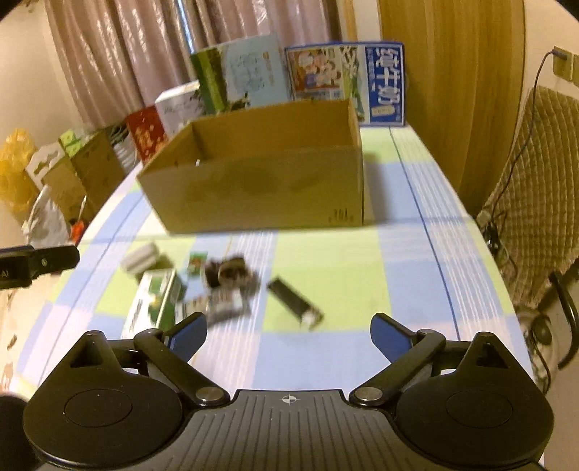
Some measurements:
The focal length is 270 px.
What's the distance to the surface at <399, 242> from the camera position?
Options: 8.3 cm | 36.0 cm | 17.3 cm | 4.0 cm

36.0 cm

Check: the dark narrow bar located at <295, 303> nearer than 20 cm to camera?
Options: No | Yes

No

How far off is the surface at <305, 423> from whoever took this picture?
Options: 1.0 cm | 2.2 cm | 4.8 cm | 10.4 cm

4.8 cm

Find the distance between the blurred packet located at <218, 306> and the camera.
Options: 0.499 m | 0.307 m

0.307 m

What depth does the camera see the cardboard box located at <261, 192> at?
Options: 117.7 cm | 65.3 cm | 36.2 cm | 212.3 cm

36.2 cm

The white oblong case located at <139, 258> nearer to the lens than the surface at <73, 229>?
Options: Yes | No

Yes

